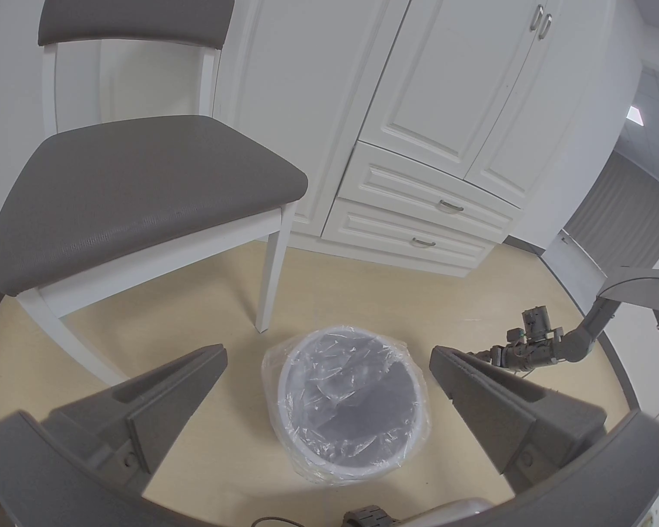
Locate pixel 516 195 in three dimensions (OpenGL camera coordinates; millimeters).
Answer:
(747, 251, -708)

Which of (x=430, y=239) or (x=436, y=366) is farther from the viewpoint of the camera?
(x=430, y=239)

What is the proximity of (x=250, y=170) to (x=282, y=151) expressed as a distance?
1.190 feet

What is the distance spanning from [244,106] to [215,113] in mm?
82

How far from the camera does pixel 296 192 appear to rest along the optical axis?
281 mm

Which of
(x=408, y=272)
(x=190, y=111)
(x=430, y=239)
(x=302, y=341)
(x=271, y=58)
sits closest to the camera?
(x=302, y=341)

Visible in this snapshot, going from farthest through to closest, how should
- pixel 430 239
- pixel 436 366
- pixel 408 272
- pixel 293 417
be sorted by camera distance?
pixel 408 272
pixel 430 239
pixel 293 417
pixel 436 366

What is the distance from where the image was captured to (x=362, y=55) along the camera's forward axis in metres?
0.40

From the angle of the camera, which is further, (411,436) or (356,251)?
(356,251)

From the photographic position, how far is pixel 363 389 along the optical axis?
410 millimetres

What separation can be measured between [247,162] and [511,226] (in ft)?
3.48

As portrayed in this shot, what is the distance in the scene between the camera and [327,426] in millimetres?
394

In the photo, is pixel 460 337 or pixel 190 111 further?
pixel 460 337

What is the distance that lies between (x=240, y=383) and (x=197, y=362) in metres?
0.49

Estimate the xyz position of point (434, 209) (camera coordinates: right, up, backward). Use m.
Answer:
(0.368, 0.181, -0.722)

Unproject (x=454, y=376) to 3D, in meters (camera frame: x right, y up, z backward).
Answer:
(0.047, -0.043, -0.074)

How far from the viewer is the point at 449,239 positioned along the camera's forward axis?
0.84m

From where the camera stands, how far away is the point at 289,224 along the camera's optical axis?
13.93 inches

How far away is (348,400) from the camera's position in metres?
0.42

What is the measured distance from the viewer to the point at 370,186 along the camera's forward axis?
25.69 inches

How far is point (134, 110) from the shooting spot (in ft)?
1.34

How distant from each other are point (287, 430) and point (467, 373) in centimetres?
27.2

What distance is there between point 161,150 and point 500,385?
0.38m
